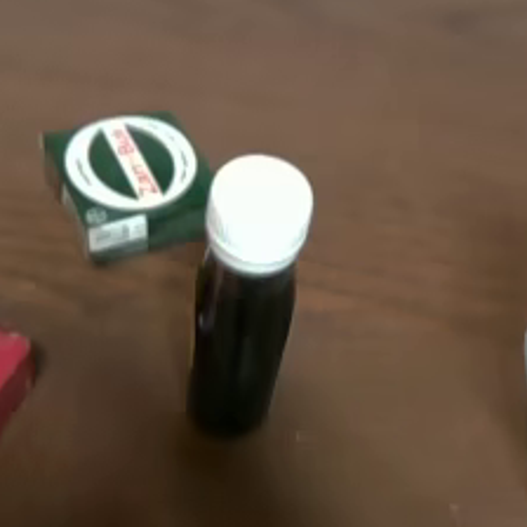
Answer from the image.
Which way should the camera turn, left or right, for the small green box near (128,170) to leave the frame before whatever is at the centre of the current view does?
A. left
B. right
B. right
If the small green box near (128,170) is the target, which direction of camera turn would worsen the aim, left or right?
A. right
B. left
A. right
